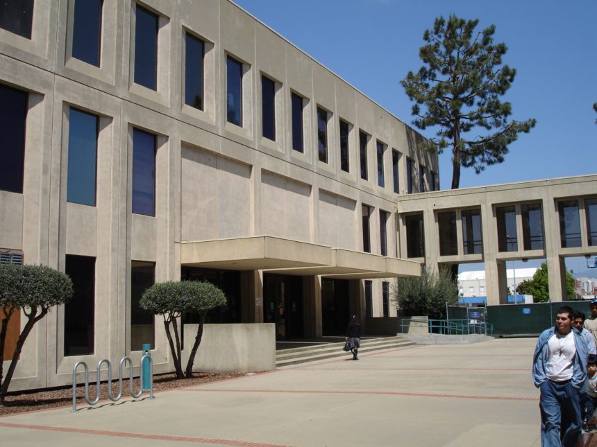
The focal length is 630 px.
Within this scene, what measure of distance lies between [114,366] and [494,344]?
57.6ft

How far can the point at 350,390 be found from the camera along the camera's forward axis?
13570 mm

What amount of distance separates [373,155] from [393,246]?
5.83 m

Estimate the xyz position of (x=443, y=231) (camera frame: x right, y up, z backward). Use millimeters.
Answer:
(9050, -518, -39062)

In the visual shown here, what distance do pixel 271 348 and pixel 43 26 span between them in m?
11.1

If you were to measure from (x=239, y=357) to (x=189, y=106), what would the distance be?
29.7 ft

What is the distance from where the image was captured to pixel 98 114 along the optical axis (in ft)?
61.4

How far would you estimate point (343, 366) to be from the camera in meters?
19.3

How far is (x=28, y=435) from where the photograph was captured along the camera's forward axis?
9.70 meters

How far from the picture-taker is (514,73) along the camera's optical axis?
145ft

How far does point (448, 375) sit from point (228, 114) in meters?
13.3

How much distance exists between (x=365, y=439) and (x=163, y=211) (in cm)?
1349

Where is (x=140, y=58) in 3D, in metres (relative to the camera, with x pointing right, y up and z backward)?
(-5.15, 5.38, -20.45)

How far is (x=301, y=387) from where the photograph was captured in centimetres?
1445

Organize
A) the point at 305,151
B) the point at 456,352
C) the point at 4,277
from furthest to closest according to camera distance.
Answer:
the point at 305,151 → the point at 456,352 → the point at 4,277

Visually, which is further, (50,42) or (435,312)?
(435,312)

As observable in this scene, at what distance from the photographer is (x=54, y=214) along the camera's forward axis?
55.2ft

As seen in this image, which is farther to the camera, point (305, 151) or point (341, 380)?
point (305, 151)

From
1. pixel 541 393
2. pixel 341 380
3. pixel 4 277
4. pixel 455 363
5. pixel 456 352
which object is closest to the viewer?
pixel 541 393

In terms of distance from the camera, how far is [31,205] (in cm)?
1633

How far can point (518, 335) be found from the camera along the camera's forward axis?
108 ft

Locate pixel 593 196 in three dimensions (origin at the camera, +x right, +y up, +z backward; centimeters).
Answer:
(1635, 150, -3475)

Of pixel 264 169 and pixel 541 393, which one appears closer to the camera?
pixel 541 393
